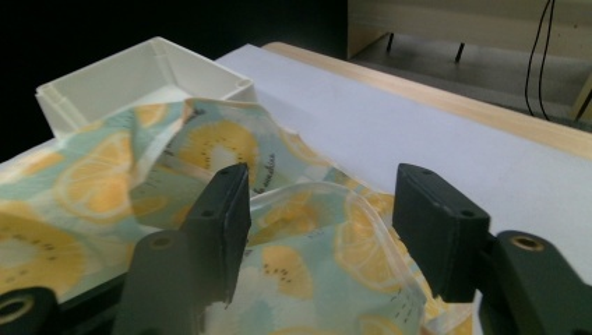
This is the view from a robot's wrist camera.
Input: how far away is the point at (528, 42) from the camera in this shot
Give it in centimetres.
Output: Roughly 110.4 cm
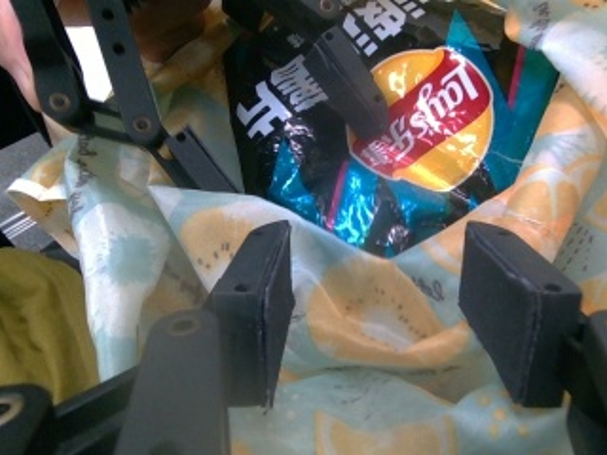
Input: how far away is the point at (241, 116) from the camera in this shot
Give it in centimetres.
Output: Roughly 16.3 cm
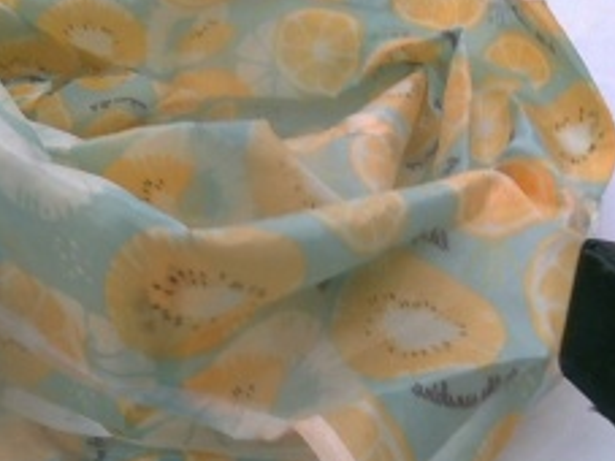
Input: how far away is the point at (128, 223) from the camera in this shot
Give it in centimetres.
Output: Roughly 11.8 cm
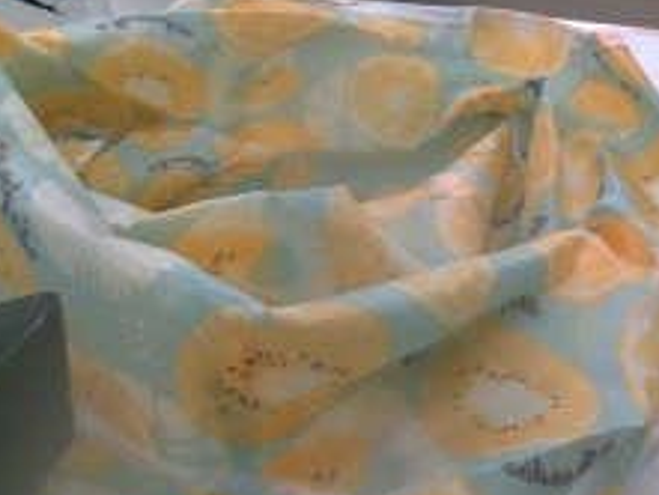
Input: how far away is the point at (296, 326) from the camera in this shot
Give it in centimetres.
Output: Roughly 12.8 cm
